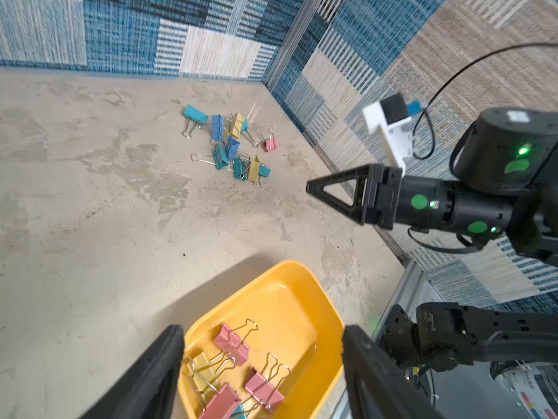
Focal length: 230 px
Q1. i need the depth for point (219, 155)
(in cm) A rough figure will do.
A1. 49

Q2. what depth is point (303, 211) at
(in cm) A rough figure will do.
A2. 57

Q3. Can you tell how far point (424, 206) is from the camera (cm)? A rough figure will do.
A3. 27

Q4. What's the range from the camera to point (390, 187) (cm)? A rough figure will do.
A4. 27

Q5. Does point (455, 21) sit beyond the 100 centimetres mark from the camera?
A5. No.

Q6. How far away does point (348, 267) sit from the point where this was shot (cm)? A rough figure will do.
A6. 55

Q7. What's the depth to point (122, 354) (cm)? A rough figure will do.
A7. 27

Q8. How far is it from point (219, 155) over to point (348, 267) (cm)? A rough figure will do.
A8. 37

